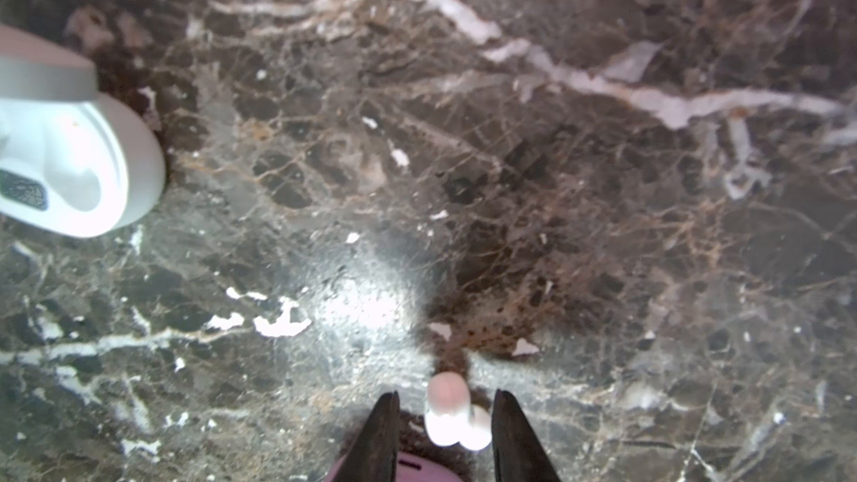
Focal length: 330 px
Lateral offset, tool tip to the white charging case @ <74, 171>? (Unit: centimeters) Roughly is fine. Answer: For the white charging case @ <74, 171>: 10 cm to the left.
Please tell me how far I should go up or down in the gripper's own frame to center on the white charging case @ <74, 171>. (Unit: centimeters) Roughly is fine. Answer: The up/down offset of the white charging case @ <74, 171> from the tool axis, in the gripper's frame, is 6 cm up.
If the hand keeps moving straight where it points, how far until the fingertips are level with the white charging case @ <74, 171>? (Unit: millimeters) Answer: 25 mm from the fingertips.
